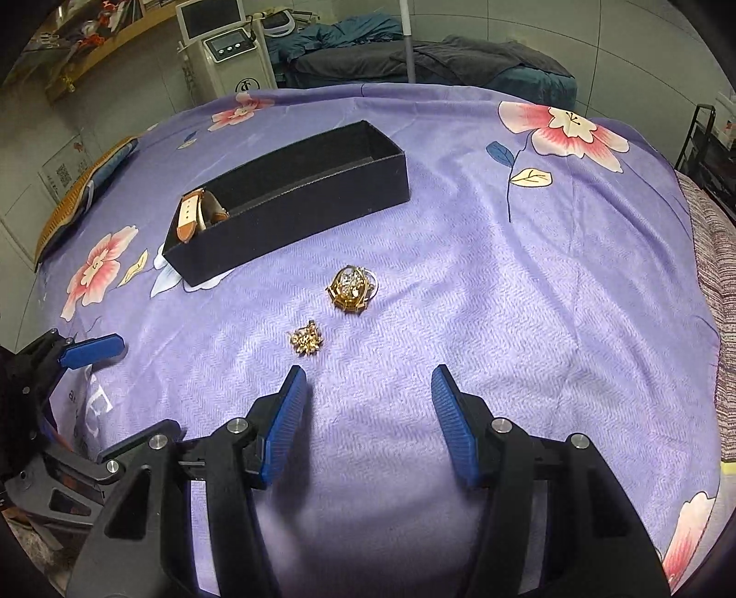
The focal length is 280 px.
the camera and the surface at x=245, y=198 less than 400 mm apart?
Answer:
yes
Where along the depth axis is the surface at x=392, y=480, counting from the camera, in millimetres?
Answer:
It's about 99 mm away.
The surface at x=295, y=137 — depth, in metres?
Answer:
Around 0.339 m.
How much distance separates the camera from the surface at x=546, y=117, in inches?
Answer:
Maybe 8.9 in.
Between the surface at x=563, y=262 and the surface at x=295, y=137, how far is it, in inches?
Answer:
~14.1 in
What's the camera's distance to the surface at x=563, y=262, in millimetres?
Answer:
Somewhere near 134 mm.
